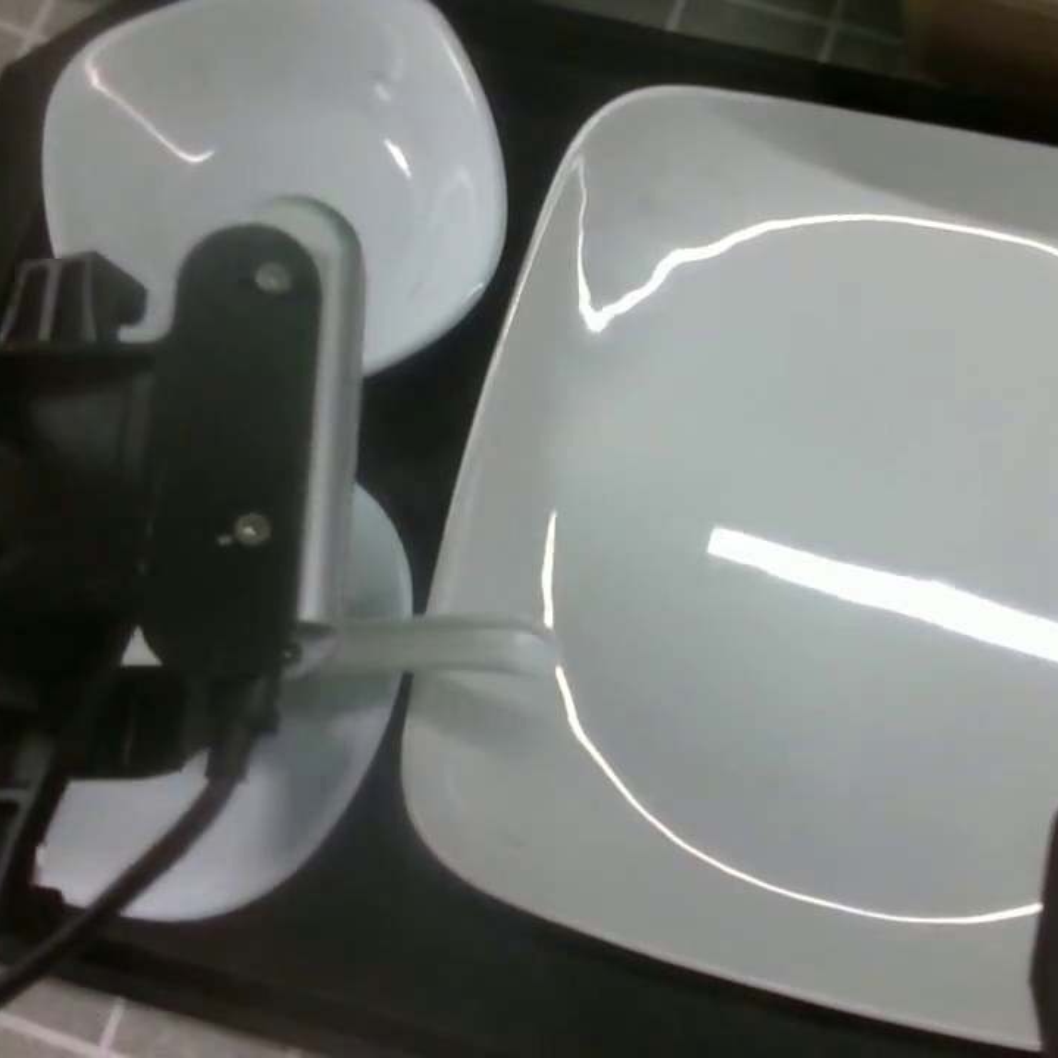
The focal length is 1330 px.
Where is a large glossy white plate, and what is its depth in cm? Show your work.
Pixel: (929, 460)
Opposite edges: (833, 1005), (1001, 140)
Span in pixels = sqrt((1001 - 833)^2 + (1005 - 140)^2) = 881 px
Real span ≈ 24.1 cm
Depth = focal length * real span / span in pixels = 1330 * 24.1 / 881 = 36.4 cm
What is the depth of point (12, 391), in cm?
24.5
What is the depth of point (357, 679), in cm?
35.0
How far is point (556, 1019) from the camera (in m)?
0.344
